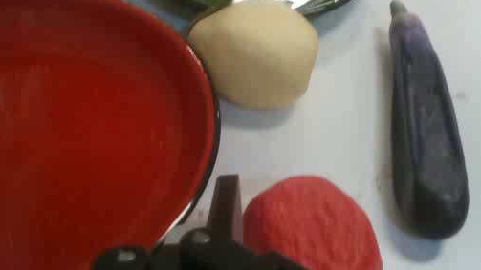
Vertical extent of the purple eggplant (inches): 1.5
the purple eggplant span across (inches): 1.6
